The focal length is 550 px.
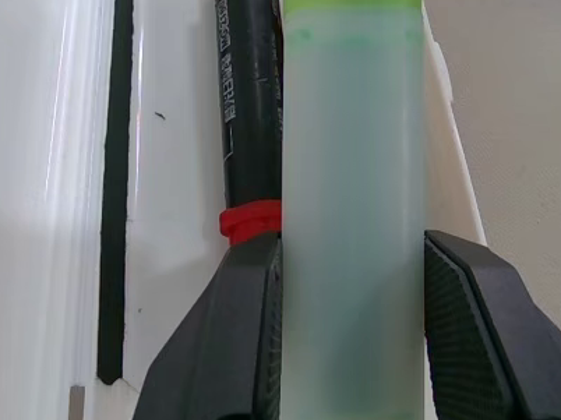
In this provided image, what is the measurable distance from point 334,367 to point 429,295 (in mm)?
19

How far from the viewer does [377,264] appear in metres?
0.088

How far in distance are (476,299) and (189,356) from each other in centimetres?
3.7

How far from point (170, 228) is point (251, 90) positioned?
4.1 centimetres

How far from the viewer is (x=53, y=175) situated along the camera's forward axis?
0.395 ft

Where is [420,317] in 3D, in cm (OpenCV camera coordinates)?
(2.3, 1.8, 9.0)

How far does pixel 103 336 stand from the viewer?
124 mm

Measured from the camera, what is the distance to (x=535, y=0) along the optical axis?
6.75 inches

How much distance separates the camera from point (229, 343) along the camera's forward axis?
0.066 meters

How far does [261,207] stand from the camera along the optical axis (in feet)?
0.422

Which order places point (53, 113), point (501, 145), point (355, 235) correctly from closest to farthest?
point (355, 235) < point (53, 113) < point (501, 145)

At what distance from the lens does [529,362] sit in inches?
2.37

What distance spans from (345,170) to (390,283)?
2.0 cm

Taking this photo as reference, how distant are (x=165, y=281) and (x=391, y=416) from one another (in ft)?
0.218

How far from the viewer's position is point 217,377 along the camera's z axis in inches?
2.45

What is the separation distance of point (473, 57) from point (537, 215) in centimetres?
5.4

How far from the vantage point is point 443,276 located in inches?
3.18

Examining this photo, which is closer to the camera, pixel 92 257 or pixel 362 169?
pixel 362 169

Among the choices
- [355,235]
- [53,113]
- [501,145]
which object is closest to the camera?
[355,235]

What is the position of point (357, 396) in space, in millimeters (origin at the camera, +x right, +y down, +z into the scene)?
(12, 30, 88)

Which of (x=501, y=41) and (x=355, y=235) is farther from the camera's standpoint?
(x=501, y=41)

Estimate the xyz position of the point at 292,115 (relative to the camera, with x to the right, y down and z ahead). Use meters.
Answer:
(0.002, -0.016, 0.094)
